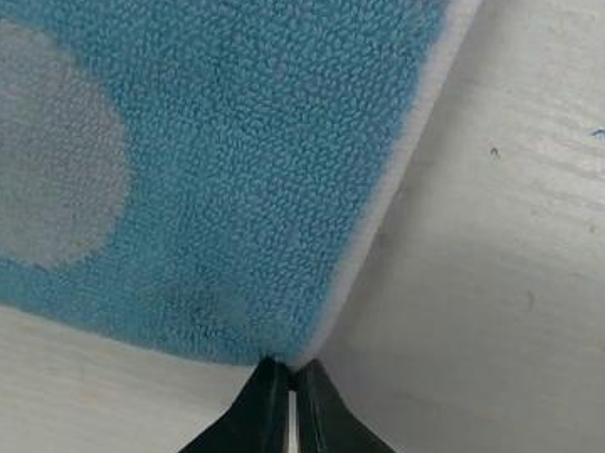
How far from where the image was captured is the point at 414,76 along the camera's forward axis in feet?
0.357

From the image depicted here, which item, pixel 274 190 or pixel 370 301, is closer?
pixel 274 190

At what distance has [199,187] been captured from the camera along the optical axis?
4.81 inches

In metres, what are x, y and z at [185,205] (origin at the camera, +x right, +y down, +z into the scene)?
(-0.022, -0.004, 0.124)

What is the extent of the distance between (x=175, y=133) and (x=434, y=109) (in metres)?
0.047

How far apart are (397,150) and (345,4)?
0.025 m

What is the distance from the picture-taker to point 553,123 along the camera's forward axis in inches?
4.78

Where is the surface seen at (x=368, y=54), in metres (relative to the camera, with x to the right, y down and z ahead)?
(0.010, -0.027, 0.107)

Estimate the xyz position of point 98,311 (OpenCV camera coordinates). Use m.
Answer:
(-0.045, 0.019, 0.143)

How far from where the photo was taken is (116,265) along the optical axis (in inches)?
5.30

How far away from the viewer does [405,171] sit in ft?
0.424

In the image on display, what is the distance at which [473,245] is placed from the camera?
0.133m

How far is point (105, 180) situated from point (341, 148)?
4.5 cm

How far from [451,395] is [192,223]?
70 millimetres

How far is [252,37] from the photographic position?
109mm

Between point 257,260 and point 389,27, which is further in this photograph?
point 257,260

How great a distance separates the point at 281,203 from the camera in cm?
12.1

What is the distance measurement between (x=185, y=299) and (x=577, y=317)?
81mm

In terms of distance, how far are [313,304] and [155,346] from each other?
0.132ft

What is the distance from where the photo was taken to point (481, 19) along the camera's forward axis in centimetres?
11.7
